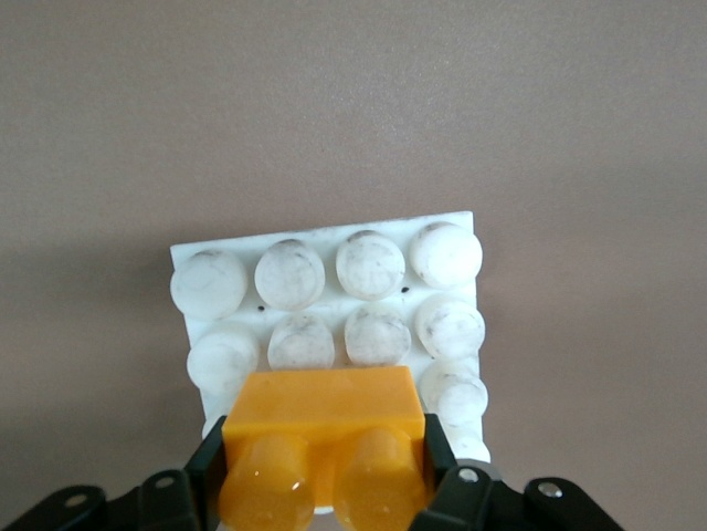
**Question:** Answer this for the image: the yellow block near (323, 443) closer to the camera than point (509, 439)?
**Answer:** Yes.

